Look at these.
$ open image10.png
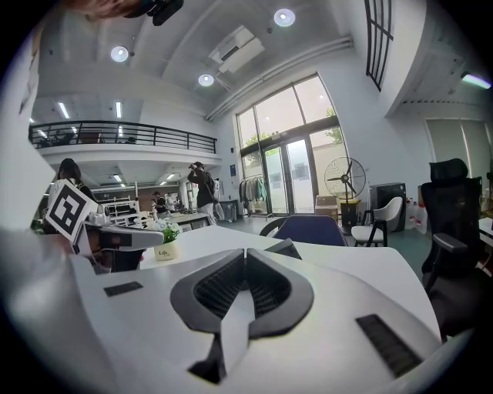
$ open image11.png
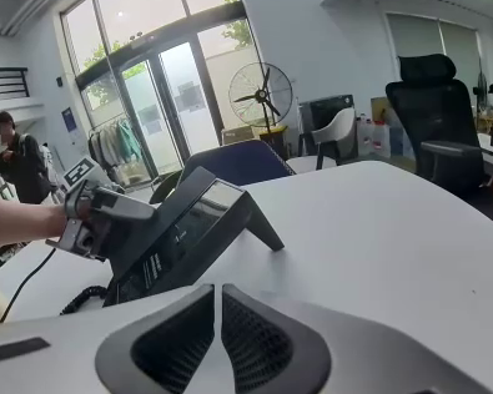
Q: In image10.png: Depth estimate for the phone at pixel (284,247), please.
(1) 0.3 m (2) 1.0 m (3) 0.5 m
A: (1)
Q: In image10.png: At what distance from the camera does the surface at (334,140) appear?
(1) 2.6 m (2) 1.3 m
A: (1)
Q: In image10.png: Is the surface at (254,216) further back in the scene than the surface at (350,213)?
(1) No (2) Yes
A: (2)
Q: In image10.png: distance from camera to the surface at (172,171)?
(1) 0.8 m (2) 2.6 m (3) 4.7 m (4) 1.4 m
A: (3)
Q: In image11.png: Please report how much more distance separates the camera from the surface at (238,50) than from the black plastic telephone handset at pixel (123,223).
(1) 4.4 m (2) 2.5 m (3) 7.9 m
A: (2)
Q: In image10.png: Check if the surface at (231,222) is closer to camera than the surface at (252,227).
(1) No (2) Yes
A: (1)
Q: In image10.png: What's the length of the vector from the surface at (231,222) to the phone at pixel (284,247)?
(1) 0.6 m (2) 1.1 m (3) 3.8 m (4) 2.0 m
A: (3)
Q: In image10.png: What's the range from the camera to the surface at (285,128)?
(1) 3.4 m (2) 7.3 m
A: (1)
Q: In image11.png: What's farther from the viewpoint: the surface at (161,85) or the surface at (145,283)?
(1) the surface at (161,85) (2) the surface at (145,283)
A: (1)
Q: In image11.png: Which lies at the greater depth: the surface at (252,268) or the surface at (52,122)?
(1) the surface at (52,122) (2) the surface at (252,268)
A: (1)
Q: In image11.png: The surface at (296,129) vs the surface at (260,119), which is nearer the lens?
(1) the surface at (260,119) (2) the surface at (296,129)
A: (1)
